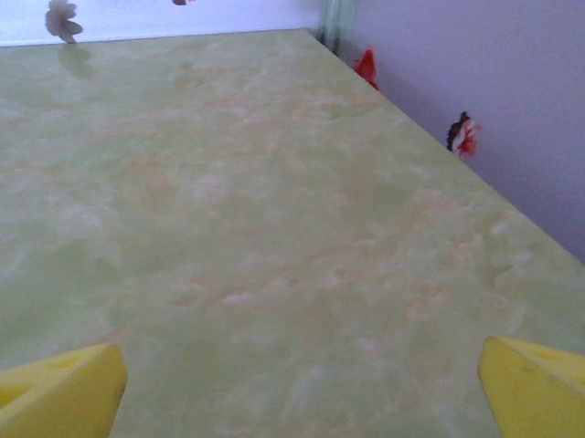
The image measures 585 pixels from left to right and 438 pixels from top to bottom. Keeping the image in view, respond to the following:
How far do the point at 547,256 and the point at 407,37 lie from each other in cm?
27.6

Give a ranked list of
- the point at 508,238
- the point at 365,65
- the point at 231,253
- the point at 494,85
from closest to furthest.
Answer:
the point at 231,253, the point at 508,238, the point at 494,85, the point at 365,65

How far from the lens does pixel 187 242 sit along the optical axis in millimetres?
206

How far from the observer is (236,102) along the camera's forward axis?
0.32 metres

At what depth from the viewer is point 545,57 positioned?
10.45 inches

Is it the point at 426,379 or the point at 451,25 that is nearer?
the point at 426,379

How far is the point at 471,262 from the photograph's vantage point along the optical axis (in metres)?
0.21

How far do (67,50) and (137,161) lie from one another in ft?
0.71

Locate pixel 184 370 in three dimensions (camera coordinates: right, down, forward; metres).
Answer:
(-0.049, 0.067, 0.155)

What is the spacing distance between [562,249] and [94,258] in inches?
11.28

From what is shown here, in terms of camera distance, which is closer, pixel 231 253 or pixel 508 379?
pixel 508 379

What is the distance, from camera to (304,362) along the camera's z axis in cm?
16.3

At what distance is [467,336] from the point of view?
180mm

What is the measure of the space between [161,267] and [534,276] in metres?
0.22

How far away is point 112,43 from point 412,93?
0.34 m

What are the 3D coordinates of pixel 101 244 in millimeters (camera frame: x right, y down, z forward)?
(-109, 14, 199)

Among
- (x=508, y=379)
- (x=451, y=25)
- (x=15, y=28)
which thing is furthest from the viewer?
(x=15, y=28)

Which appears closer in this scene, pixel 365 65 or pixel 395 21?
pixel 395 21

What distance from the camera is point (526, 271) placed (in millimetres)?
214

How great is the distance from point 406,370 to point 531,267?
0.376 feet

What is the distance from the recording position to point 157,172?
0.808 feet

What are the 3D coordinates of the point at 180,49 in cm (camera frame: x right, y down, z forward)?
(-12.8, -19.0, 39.5)

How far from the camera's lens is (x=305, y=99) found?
339 mm
